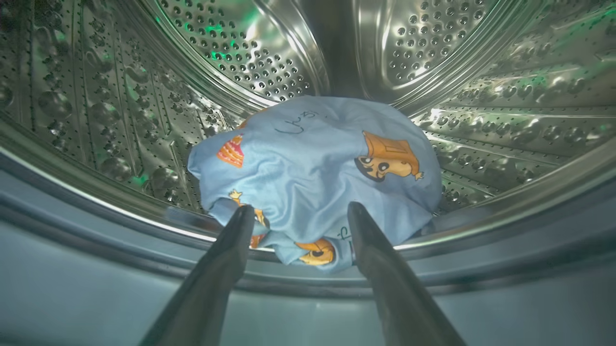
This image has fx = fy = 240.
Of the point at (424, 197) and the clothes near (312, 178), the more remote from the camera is the point at (424, 197).
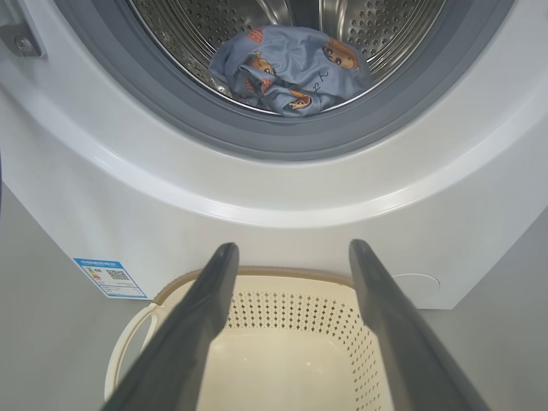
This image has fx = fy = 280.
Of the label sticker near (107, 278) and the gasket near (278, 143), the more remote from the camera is the label sticker.
